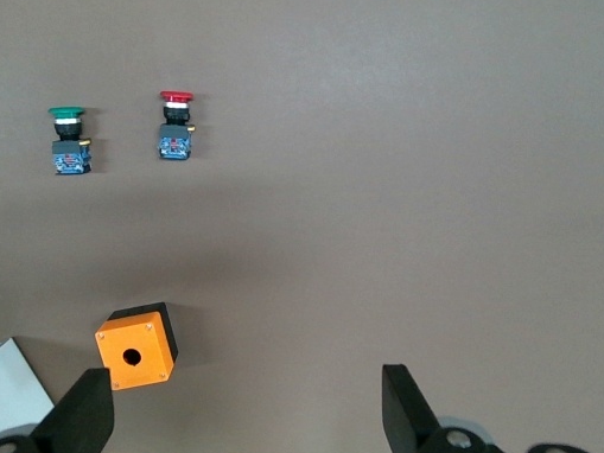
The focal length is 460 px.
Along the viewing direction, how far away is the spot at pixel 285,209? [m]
0.575 meters
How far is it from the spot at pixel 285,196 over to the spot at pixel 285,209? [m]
0.016 meters
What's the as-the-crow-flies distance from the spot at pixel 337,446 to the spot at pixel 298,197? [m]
0.359 meters
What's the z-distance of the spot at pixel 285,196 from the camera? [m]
0.571 meters
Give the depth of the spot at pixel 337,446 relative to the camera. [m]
0.658 meters
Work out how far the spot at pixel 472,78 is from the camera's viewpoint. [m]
0.552 meters
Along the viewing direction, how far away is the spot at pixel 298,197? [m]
0.572 meters
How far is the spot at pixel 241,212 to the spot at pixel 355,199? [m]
0.143 meters
